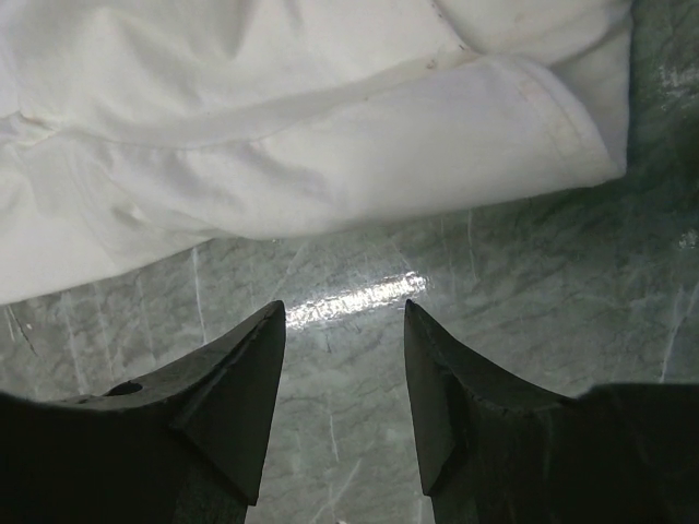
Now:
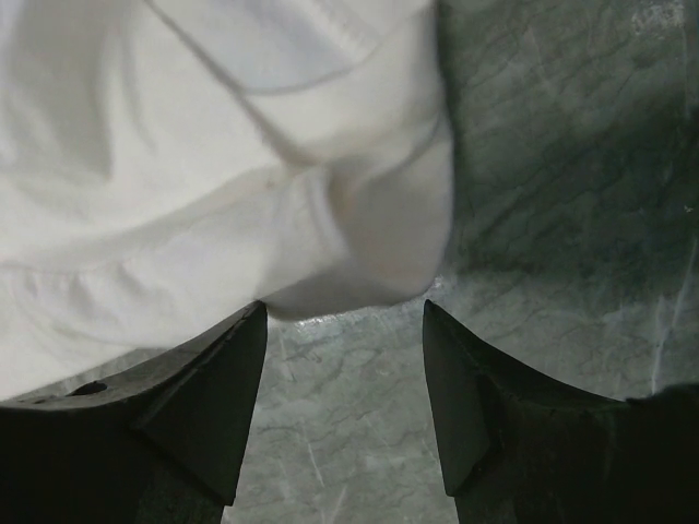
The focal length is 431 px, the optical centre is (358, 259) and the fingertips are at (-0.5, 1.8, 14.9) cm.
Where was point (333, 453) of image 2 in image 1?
[354, 425]
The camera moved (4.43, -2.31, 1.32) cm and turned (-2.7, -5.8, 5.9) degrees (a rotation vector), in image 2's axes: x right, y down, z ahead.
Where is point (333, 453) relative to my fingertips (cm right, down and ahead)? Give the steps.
In image 1: (354, 425)
Lens distortion: small
Without the rotation = (354, 425) rotated by (2.7, 5.8, -5.9) degrees = (413, 400)
Disparity in x = 413 - 333 = 80 px
Pixels from centre = 413 - 358 = 55 px
Depth = (focal length * move right - pixels from centre * move ahead) / disparity = (431 * 4.43 - 55 * 1.32) / 80 = (1909.33 - 72.6) / 80 = 1836.73 / 80 = 23.0 cm
Right of the camera = (x - centre x) * depth / focal length = (333 - 358) * 23.0 / 431 = -1.3 cm
Down from the camera = (y - centre y) * depth / focal length = (453 - 259) * 23.0 / 431 = 10.4 cm
From the fingertips = (right, down, depth) - fingertips = (-1.3, 10.4, 23.0) - (-0.5, 1.8, 14.9) = (-0.8, 8.6, 8.1) cm
Between the fingers? no
